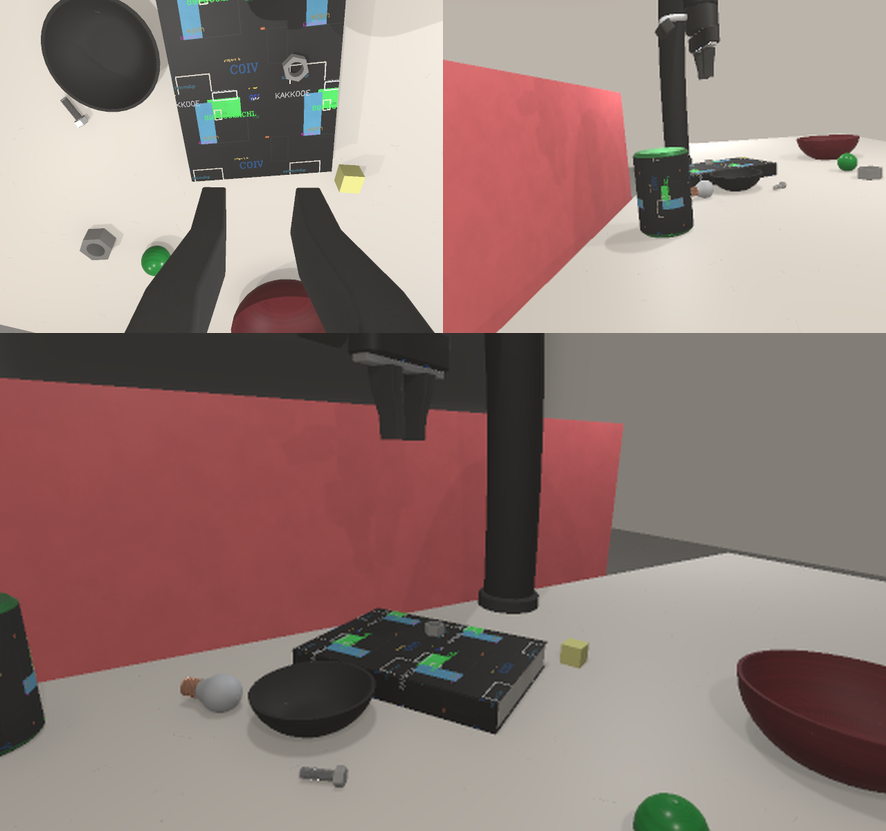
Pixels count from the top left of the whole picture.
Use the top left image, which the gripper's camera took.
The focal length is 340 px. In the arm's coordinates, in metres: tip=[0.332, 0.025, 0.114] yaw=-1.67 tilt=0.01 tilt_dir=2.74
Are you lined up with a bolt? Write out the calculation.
Bolt: pixel (74, 112)
Where the gripper would land: (244, 54)
Offset right in the image ≈ -0.173 m
Offset up in the image ≈ -0.063 m
Image right, in the arm's axes = (cos(yaw), sin(yaw)) = (cos(-1.67), sin(-1.67)) = (-0.099, -0.995)
Image up, in the arm's axes = (-sin(yaw), cos(yaw)) = (0.995, -0.099)
Move = offset right × image right + offset up × image up = -0.173 × (-0.099, -0.995) + (-0.063) × (0.995, -0.099) = (-0.046, 0.178) m
New position = tip + move = (0.332, 0.025) + (-0.046, 0.178) = (0.286, 0.203) m
Length of the move = √((-0.046)² + 0.178²) = 0.184 m
Lined up (within 0.02 m)? 0.184 ≥ 0.02, so no
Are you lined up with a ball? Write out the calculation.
Ball: pixel (155, 260)
Where the gripper would land: (244, 54)
Offset right in the image ≈ -0.110 m
Offset up in the image ≈ -0.259 m
Image right, in the arm's axes = (cos(yaw), sin(yaw)) = (cos(-1.67), sin(-1.67)) = (-0.099, -0.995)
Image up, in the arm's axes = (-sin(yaw), cos(yaw)) = (0.995, -0.099)
Move = offset right × image right + offset up × image up = -0.110 × (-0.099, -0.995) + (-0.259) × (0.995, -0.099) = (-0.247, 0.135) m
New position = tip + move = (0.332, 0.025) + (-0.247, 0.135) = (0.085, 0.160) m
Length of the move = √((-0.247)² + 0.135²) = 0.281 m
Lined up (within 0.02 m)? 0.281 ≥ 0.02, so no
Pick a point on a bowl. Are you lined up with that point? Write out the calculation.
Bowl: pixel (100, 53)
Where the gripper would land: (244, 54)
Offset right in the image ≈ -0.134 m
Offset up in the image ≈ -0.005 m
Image right, in the arm's axes = (cos(yaw), sin(yaw)) = (cos(-1.67), sin(-1.67)) = (-0.099, -0.995)
Image up, in the arm's axes = (-sin(yaw), cos(yaw)) = (0.995, -0.099)
Move = offset right × image right + offset up × image up = -0.134 × (-0.099, -0.995) + (-0.005) × (0.995, -0.099) = (0.008, 0.134) m
New position = tip + move = (0.332, 0.025) + (0.008, 0.134) = (0.340, 0.159) m
Length of the move = √(0.008² + 0.134²) = 0.134 m
Lined up (within 0.02 m)? 0.134 ≥ 0.02, so no
